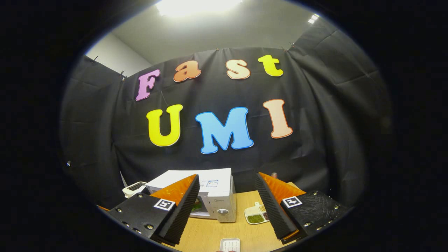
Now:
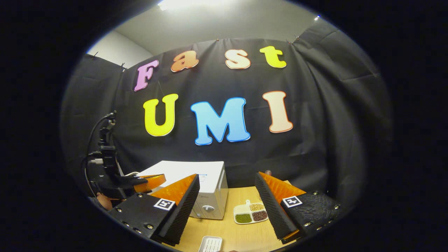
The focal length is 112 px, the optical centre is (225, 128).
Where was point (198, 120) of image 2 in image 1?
[203, 129]
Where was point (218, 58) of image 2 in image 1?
[219, 68]
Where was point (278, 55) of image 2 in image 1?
[275, 63]
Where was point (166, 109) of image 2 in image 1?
[170, 119]
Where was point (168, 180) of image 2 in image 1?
hidden
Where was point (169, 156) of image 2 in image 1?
[176, 165]
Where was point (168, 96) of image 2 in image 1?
[172, 106]
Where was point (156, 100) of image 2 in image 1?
[160, 111]
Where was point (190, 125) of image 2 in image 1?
[196, 135]
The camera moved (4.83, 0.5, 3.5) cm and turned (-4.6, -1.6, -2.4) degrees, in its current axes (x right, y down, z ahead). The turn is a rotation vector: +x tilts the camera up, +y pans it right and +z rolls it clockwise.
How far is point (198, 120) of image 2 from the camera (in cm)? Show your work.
Same point in image 1: (203, 129)
Lens distortion: small
Without the rotation = (203, 129) rotated by (4.6, 1.6, 2.4) degrees = (206, 119)
Shift in x = 206 − 198 = 8 px, too small to triangulate
Depth ≈ 67.6 cm
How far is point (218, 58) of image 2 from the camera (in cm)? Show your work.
Same point in image 1: (219, 68)
Lens distortion: too large to triangulate
Depth ≈ 65.9 cm
